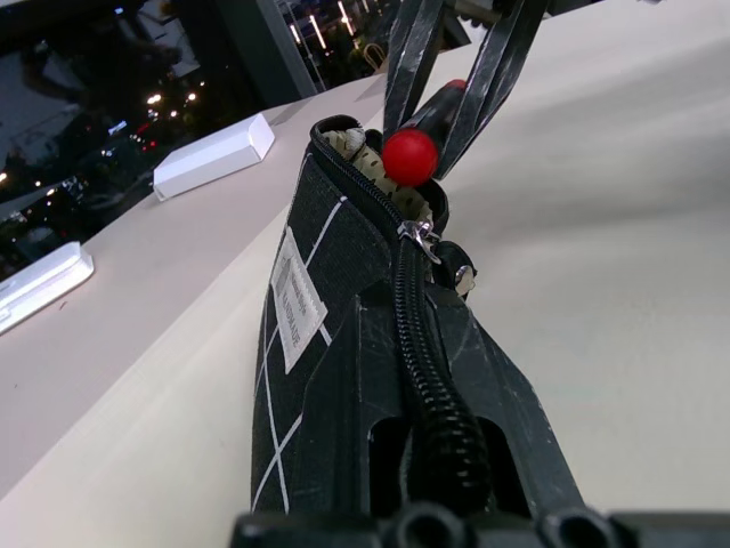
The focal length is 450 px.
The estimated depth of pixel column 139, row 330 from the camera is 13.0 inches.
Looking at pixel column 218, row 437 and pixel column 87, row 397, what sits nearer the lens is pixel column 218, row 437.
The distance between the lens and pixel column 445, row 336 is 2.9 inches.
Taking pixel column 394, row 417 as the reference, pixel column 400, row 172 is farther away by 3.2 inches.
The range from the camera to pixel column 411, row 114 is 6.0 inches.
